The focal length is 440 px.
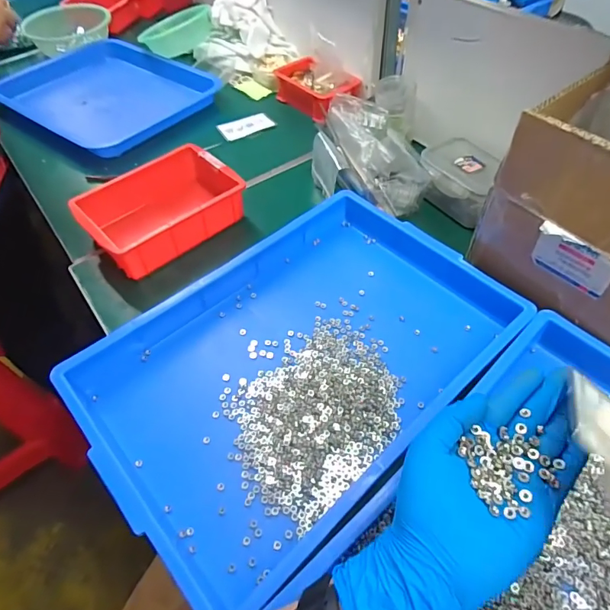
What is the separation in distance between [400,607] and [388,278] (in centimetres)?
37.5

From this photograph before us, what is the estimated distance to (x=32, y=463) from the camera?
112.3cm

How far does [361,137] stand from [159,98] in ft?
1.539

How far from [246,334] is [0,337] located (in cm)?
73.9

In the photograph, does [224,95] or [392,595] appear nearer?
[392,595]

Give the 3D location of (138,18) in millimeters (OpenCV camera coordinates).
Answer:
(-418, -721, 1092)

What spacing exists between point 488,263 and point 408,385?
18.2 cm

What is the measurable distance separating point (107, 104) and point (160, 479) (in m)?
0.742

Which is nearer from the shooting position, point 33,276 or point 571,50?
point 571,50

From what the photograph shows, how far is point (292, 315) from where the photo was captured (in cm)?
52.2

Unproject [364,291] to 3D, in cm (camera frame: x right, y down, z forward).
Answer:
(7.4, -1.7, 54.3)

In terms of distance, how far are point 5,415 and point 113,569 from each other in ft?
1.509

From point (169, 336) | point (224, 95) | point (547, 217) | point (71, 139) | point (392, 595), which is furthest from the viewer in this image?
point (224, 95)

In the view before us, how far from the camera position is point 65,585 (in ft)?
3.480

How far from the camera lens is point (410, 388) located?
465mm

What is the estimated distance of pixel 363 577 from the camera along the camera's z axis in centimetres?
25.1

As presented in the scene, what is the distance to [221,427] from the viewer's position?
0.441 m

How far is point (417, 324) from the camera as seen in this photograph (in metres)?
0.513

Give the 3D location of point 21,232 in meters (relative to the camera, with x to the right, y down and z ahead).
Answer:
(-0.525, -0.135, 0.814)

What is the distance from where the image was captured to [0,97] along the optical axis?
836 millimetres

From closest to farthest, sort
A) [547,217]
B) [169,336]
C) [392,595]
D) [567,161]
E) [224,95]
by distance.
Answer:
[392,595], [567,161], [547,217], [169,336], [224,95]

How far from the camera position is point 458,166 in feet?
1.961

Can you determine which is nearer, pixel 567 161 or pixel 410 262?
pixel 567 161
